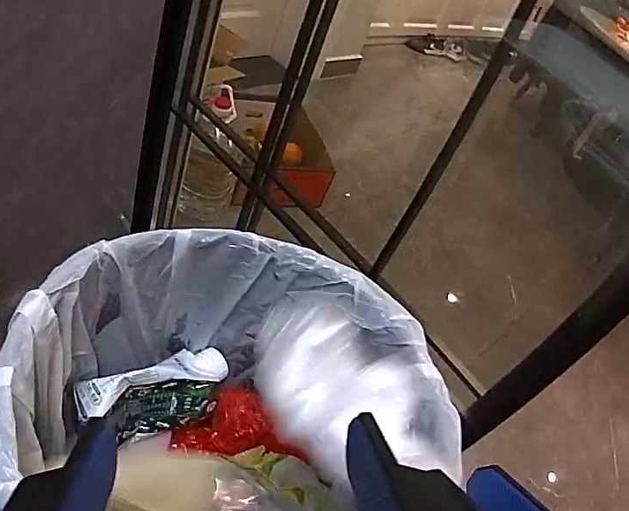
Seen from the camera, the spot at pixel [373, 488] lies at a depth of 0.101 meters.
The 3D distance between the spot at pixel [565, 419] and the spot at pixel [325, 393] comes to 1.296 meters.
Looking through the camera, the spot at pixel [320, 56] is about 0.690 meters away.
As the crow flies, the spot at pixel [531, 148] to the spot at pixel [171, 94] is 0.634 meters.
Between the spot at pixel [171, 94] and the spot at pixel [325, 393], the one lying at greater depth is the spot at pixel [171, 94].
The nearer to the camera, of the spot at pixel [531, 148] and the spot at pixel [565, 419], is the spot at pixel [531, 148].
The range from the camera to the spot at pixel [570, 380] is 1.481 meters.
Going straight from the spot at pixel [373, 488] to the spot at pixel [320, 56] covers 0.668 meters.
